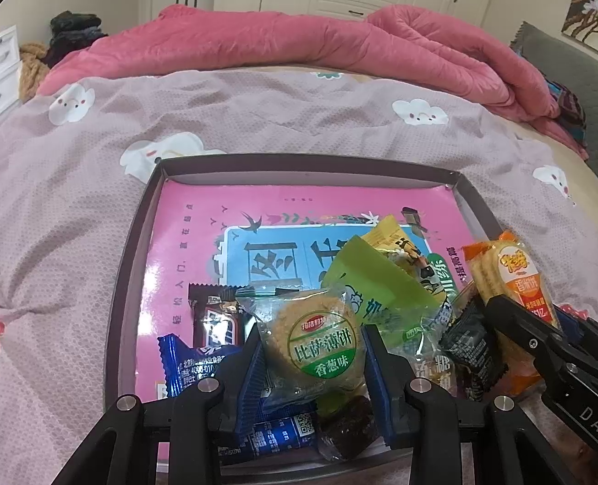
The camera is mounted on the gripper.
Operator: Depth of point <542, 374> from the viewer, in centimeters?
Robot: 9
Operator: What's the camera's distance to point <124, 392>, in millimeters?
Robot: 116
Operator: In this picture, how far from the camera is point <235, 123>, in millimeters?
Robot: 303
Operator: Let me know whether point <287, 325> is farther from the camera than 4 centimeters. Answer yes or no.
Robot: Yes.
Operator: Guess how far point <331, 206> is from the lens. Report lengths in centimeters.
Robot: 24
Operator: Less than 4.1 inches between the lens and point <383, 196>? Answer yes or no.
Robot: No.
